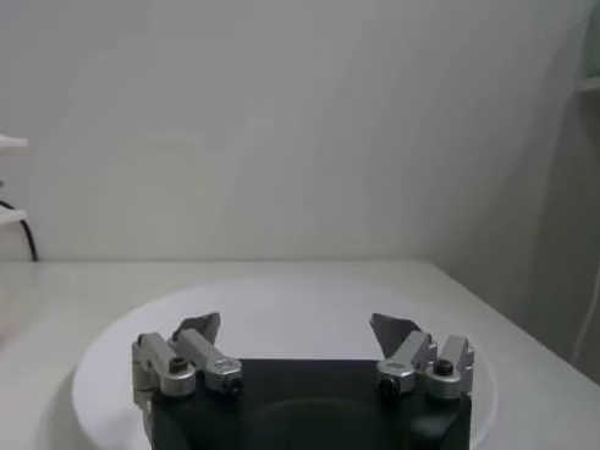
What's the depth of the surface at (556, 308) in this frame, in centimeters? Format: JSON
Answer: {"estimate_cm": 70.9}
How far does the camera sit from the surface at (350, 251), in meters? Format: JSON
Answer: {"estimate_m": 0.656}
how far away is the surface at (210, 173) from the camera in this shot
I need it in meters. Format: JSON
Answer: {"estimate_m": 0.610}
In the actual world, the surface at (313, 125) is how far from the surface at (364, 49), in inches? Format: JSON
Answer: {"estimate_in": 5.1}
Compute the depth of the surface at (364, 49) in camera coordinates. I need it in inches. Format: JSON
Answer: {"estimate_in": 23.1}
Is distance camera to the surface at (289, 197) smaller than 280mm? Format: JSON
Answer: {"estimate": false}
